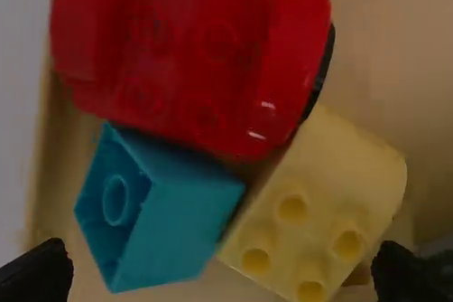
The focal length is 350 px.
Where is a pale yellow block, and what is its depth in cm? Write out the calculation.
Pixel: (320, 211)
Edge pixels: (270, 291), (372, 136)
Size in pixels = sqrt((372 - 270)^2 + (291 - 136)^2) = 186 px
Actual size ≈ 5.1 cm
Depth = focal length * actual size / size in pixels = 350 * 5.1 / 186 = 9.6 cm
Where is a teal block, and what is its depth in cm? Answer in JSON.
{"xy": [161, 211], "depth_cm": 8.4}
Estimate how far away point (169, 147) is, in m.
0.097
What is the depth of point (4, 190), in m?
0.120
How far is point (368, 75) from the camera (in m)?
0.100
